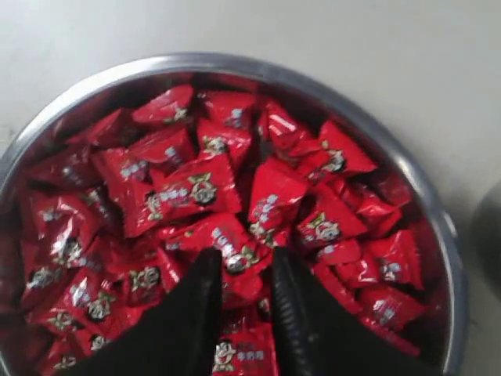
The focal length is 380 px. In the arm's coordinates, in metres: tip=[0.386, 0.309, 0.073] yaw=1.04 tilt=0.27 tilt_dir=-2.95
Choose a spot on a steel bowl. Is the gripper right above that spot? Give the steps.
Steel bowl: at (126, 85)
Going straight down, the gripper lands at: (269, 223)
Error right in the image ≈ -0.069 m
Error up in the image ≈ 0.060 m
Image right, in the arm's axes = (cos(yaw), sin(yaw)) = (cos(1.04), sin(1.04)) = (0.506, 0.862)
Image up, in the arm's axes = (-sin(yaw), cos(yaw)) = (-0.862, 0.506)
Move = error right × image right + error up × image up = -0.069 × (0.506, 0.862) + 0.060 × (-0.862, 0.506) = (-0.087, -0.029) m
Goal = tip + move = (0.386, 0.309) + (-0.087, -0.029) = (0.299, 0.280) m
Length of the move = √((-0.087)² + (-0.029)²) = 0.092 m
Lined up (within 0.02 m)? 0.092 ≥ 0.02, so no
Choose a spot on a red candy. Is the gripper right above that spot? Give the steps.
Red candy: at (392, 309)
Going straight down, the gripper lands at: (269, 223)
Error right in the image ≈ 0.059 m
Error up in the image ≈ -0.042 m
Image right, in the arm's axes = (cos(yaw), sin(yaw)) = (cos(1.04), sin(1.04)) = (0.506, 0.862)
Image up, in the arm's axes = (-sin(yaw), cos(yaw)) = (-0.862, 0.506)
Move = error right × image right + error up × image up = 0.059 × (0.506, 0.862) + (-0.042) × (-0.862, 0.506) = (0.066, 0.030) m
Goal = tip + move = (0.386, 0.309) + (0.066, 0.030) = (0.452, 0.339) m
Length of the move = √(0.066² + 0.030²) = 0.072 m
Lined up (within 0.02 m)? 0.072 ≥ 0.02, so no
